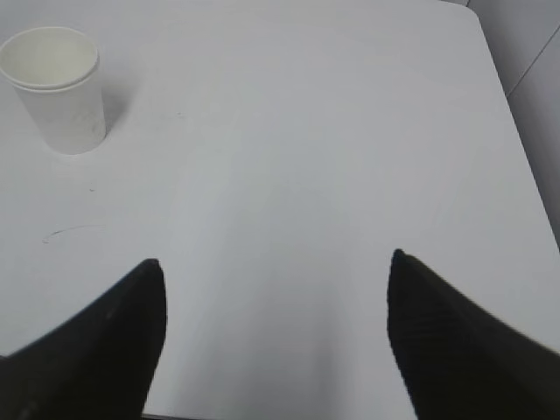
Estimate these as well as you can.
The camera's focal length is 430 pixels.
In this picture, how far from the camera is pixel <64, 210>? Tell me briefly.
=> The photo places pixel <64, 210> at a depth of 360 millimeters.
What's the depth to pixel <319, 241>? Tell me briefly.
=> The distance between the lens and pixel <319, 241> is 377 millimeters.
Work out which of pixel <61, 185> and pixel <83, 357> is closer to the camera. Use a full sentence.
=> Of pixel <61, 185> and pixel <83, 357>, the one in front from the camera's view is pixel <83, 357>.
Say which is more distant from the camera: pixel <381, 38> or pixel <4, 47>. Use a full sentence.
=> Checking pixel <381, 38> against pixel <4, 47>, the farther from the camera turns out to be pixel <381, 38>.
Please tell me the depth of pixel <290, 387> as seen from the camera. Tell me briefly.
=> The depth at pixel <290, 387> is 305 millimeters.
